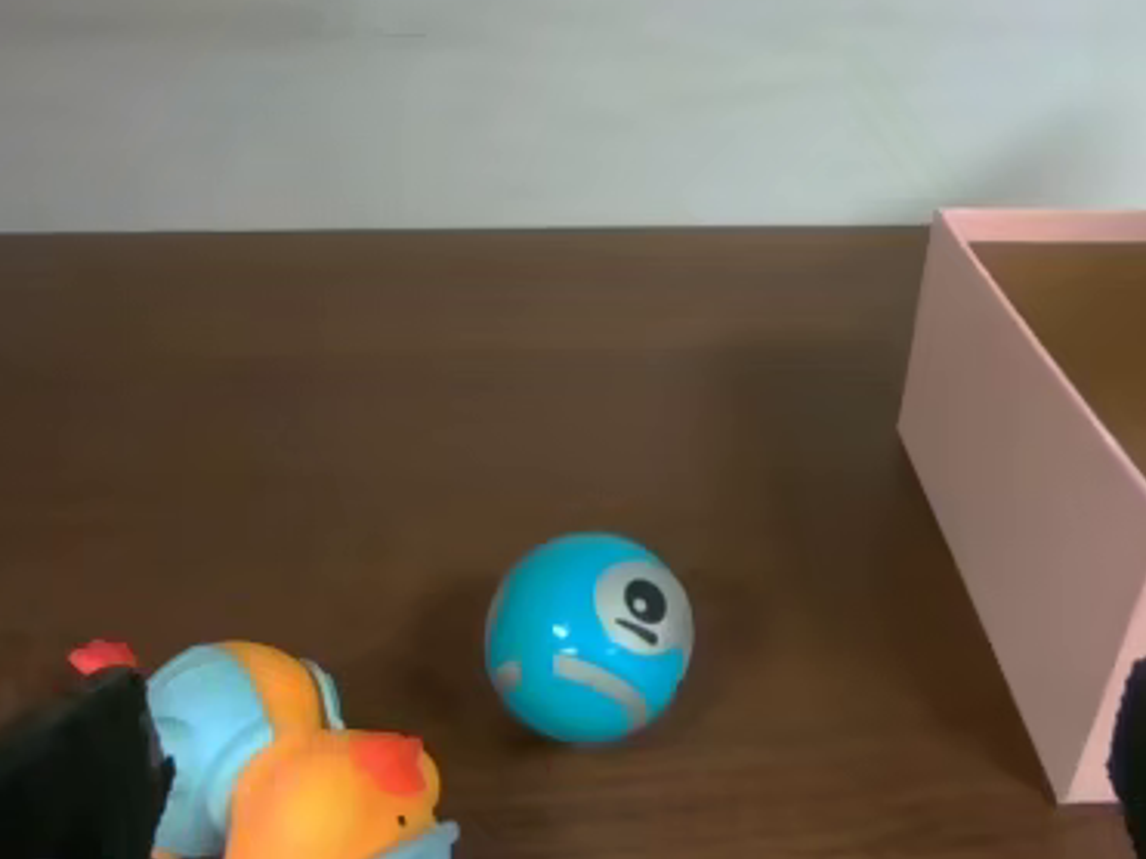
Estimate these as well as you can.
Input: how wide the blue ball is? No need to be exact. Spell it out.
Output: two inches
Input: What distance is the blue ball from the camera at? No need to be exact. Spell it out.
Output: ten inches
